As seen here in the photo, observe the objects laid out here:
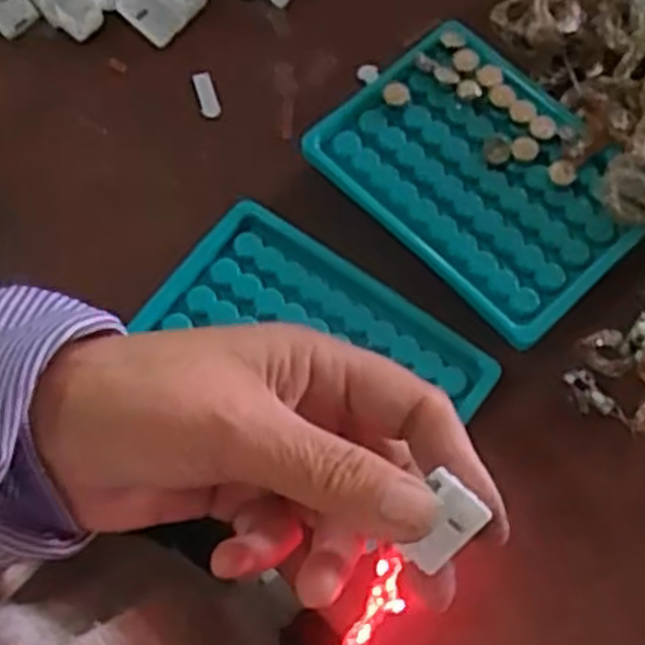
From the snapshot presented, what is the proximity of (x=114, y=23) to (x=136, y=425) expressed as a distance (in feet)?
0.844

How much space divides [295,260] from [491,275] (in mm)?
82

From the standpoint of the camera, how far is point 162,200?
407mm

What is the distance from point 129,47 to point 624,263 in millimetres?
248

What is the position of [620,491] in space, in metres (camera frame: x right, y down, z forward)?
(0.118, 0.067, 0.334)

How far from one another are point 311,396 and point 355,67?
0.679ft

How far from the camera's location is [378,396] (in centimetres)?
27.5

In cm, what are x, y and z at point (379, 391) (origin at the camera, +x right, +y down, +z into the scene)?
(1.8, 2.2, 27.5)

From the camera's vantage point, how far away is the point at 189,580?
43.4 cm

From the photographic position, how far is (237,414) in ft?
0.793

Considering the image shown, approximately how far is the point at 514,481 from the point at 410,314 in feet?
0.263

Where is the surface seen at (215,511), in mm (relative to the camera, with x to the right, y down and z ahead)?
(-37, 67, 302)

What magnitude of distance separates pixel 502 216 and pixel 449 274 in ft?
0.115

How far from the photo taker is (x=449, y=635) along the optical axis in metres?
0.312

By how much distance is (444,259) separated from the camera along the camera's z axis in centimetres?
36.9

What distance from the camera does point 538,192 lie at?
0.381 m

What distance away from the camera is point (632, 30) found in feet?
1.327

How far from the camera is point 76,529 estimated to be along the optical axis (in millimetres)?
278
